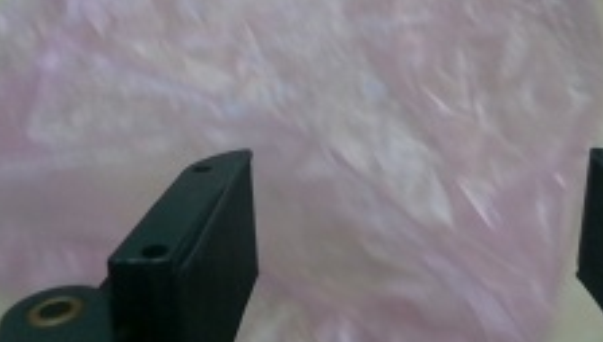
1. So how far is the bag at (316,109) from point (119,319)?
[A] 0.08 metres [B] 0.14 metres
B
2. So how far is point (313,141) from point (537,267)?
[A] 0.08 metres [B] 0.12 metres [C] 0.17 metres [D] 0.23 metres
A
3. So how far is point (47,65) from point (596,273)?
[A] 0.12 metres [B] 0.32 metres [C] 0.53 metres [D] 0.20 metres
D
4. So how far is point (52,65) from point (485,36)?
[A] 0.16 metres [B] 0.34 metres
A
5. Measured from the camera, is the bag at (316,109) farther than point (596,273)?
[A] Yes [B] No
A
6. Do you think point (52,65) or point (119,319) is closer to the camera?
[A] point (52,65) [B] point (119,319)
B
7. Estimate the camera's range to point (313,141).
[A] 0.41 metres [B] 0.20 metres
B
